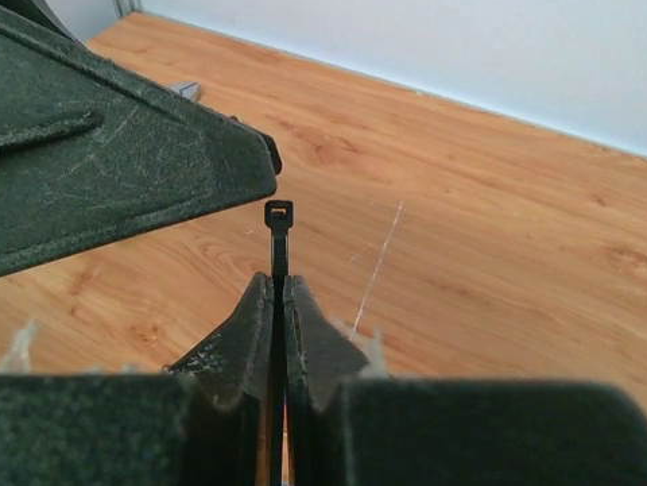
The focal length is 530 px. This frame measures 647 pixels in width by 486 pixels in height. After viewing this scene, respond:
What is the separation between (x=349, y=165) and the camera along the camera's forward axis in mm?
568

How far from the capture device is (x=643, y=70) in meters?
0.541

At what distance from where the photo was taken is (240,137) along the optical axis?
0.347 ft

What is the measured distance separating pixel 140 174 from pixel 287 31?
67.8cm

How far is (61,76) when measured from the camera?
9.7cm

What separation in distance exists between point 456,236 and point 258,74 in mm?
348

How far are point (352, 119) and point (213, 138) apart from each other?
533mm

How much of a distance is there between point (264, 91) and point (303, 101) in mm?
56

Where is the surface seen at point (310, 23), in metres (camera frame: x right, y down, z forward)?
(-0.017, -0.295, 0.691)

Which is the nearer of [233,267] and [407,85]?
[233,267]

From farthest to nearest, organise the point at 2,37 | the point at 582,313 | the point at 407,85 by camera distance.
the point at 407,85 > the point at 582,313 > the point at 2,37

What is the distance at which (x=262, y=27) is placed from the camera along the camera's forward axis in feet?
2.407

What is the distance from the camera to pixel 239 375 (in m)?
0.080

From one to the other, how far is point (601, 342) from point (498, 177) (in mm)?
194

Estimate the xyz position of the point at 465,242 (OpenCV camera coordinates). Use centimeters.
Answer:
(13.2, -0.1, 50.1)

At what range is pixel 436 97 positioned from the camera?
2.112 feet

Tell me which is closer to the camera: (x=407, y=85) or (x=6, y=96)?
(x=6, y=96)

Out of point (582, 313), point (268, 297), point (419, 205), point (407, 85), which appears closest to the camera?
point (268, 297)

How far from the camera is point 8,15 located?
0.092 m

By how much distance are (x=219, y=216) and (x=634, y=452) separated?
50.0 cm

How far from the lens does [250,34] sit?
75.4cm

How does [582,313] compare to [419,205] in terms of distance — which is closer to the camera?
[582,313]

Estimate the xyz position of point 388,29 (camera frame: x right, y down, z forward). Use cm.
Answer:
(8.0, -26.4, 64.2)
